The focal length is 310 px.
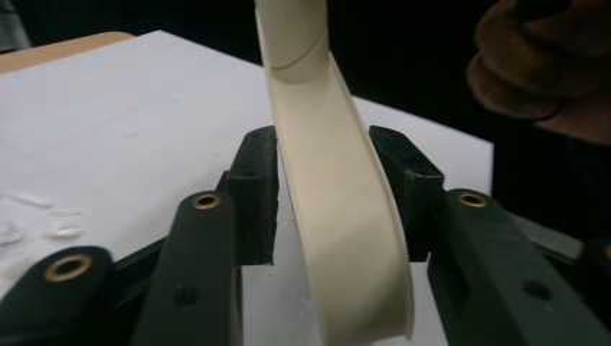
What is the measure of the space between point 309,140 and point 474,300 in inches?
2.26

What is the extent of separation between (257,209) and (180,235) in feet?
0.07

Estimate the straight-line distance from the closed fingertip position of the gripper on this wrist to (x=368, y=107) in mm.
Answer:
314

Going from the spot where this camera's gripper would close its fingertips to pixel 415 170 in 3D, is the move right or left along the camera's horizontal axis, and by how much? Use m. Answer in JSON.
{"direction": "right", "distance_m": 0.025}

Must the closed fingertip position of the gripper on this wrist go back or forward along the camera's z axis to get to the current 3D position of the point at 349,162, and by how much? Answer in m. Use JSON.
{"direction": "back", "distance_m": 0.020}

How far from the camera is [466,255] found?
0.216 ft

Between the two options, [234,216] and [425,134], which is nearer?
[234,216]

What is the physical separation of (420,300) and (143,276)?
0.588 feet

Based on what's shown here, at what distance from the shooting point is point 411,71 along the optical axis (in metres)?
0.60

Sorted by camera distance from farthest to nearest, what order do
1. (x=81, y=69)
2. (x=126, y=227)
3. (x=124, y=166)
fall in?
(x=81, y=69)
(x=124, y=166)
(x=126, y=227)

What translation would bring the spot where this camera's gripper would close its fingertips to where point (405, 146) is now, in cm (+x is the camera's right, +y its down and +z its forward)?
(2.6, -0.4, -1.0)

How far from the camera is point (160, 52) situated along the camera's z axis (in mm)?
435

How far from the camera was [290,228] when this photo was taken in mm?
227

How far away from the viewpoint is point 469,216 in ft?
0.24

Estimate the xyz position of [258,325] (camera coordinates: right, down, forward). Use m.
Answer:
(-0.026, 0.084, 0.173)

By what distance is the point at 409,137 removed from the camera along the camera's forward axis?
357 mm

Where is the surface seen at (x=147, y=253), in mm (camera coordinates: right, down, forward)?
(-36, 18, 71)

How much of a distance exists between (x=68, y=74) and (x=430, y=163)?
1.375 ft

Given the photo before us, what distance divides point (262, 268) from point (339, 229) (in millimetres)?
137

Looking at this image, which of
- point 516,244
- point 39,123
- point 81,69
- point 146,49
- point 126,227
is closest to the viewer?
point 516,244

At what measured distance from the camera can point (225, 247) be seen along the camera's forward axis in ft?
0.20

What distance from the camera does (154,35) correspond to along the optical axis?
480mm

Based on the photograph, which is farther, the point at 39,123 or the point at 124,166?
the point at 39,123

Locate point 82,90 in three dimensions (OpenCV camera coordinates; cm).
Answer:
(-23.8, -8.9, 33.1)

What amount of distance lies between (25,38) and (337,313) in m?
1.84

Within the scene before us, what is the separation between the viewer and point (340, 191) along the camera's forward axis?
0.08 m
